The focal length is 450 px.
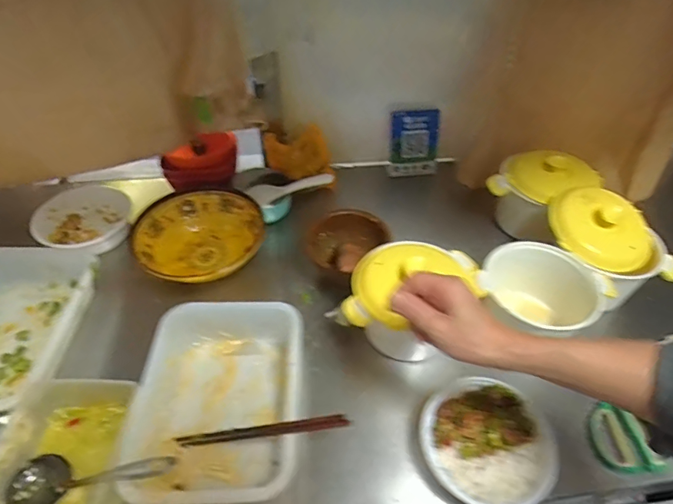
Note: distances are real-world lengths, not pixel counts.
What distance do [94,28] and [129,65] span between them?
6.7 centimetres

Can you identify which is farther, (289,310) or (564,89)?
(564,89)

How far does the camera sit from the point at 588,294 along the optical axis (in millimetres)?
722

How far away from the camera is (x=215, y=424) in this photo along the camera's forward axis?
0.622 m

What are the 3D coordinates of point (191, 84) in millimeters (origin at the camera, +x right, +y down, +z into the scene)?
(-252, -292, 798)

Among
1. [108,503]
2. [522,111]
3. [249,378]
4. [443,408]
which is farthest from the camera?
[522,111]

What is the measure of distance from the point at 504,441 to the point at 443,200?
59.4 centimetres

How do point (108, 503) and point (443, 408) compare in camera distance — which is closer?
point (108, 503)

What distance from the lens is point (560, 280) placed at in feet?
2.408

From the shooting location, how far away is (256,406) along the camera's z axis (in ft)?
2.107

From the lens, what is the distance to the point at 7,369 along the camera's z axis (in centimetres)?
70.5

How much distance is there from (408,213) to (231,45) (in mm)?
535

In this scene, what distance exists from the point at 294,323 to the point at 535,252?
40.9cm

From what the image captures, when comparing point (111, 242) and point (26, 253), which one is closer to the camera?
point (26, 253)

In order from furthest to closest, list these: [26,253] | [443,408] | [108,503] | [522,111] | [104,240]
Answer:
[522,111]
[104,240]
[26,253]
[443,408]
[108,503]

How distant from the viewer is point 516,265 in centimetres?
75.7

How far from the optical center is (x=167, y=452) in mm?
611

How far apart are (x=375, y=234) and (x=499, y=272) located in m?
0.233

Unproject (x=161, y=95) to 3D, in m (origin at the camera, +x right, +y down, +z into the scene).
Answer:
(-0.300, -0.271, 0.794)

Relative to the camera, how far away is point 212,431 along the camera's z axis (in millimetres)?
619

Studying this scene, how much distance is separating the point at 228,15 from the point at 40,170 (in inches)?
20.26

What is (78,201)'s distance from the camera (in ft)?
3.119

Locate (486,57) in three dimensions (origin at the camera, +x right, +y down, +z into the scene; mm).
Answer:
(305, -395, 898)
